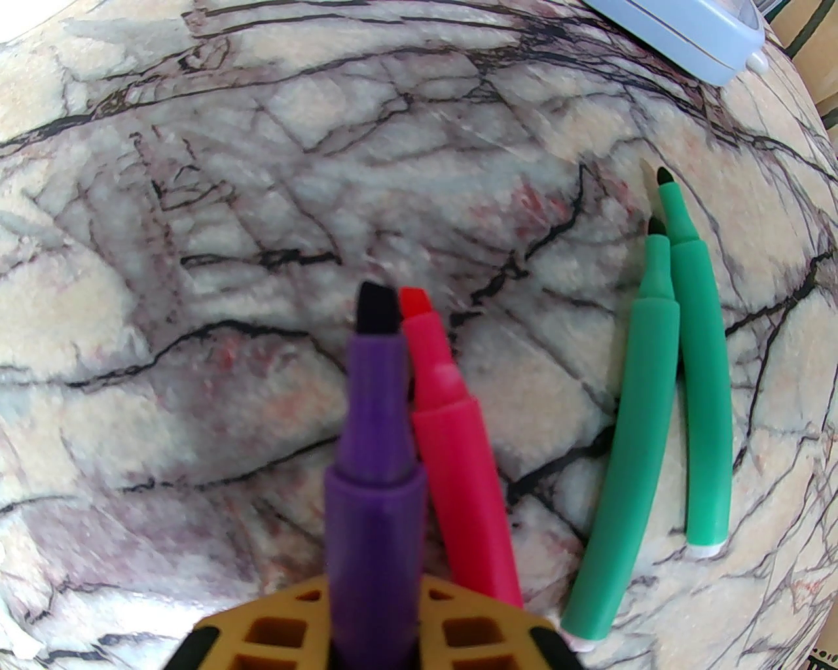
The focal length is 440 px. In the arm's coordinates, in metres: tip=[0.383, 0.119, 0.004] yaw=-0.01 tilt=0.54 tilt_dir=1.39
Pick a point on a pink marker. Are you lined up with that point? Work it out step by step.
Pink marker: at (458, 458)
Going straight down, the gripper lands at: (387, 557)
Error right in the picture ≈ 0.014 m
Error up in the picture ≈ 0.025 m
Picture right, in the arm's axes = (cos(yaw), sin(yaw)) = (cos(-0.01), sin(-0.01)) = (1.000, -0.010)
Picture up, in the arm's axes = (-sin(yaw), cos(yaw)) = (0.010, 1.000)
Move = error right * picture right + error up * picture up = 0.014 * (1.000, -0.010) + 0.025 * (0.010, 1.000) = (0.014, 0.025) m
Target = tip + move = (0.383, 0.119) + (0.014, 0.025) = (0.397, 0.144) m
Length of the move = sqrt(0.014^2 + 0.025^2) = 0.029 m
Lined up (within 0.02 m)? 0.029 >= 0.02, so no
